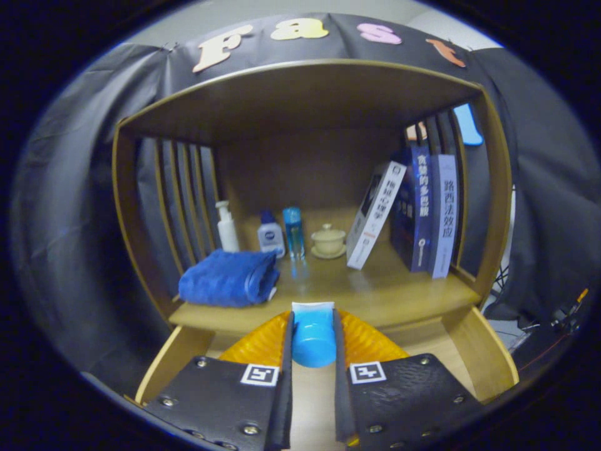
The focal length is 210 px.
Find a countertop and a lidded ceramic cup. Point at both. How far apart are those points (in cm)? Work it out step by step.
Countertop: pixel (385, 291), depth ~ 31.8 cm
Lidded ceramic cup: pixel (328, 240), depth ~ 45.0 cm
Offset across the image ~ 12.9 cm
Depth offset = 45.0 - 31.8 = 13.2 cm
Straight-line distance = sqrt(offset across the image**2 + depth offset**2) = sqrt(12.9**2 + 13.2**2) = 18.5 cm
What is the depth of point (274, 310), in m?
0.298
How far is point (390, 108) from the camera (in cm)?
30.4
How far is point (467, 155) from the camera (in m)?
0.529
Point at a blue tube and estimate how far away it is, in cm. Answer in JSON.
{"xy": [313, 338], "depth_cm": 11.5}
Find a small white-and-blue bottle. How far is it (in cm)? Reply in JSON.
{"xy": [270, 234], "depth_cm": 48.8}
